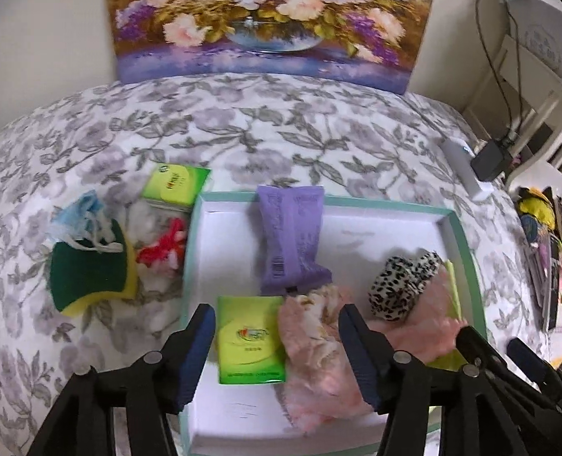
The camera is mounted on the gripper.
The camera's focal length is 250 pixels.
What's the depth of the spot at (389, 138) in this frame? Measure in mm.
Around 350 millimeters
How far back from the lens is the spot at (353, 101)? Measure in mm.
Around 393 millimeters
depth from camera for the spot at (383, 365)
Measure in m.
Around 0.070 meters
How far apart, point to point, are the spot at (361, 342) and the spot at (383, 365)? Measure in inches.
Around 0.6 inches
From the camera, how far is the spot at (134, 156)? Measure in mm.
Around 284 millimeters
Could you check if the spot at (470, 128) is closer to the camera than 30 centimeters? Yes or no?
No
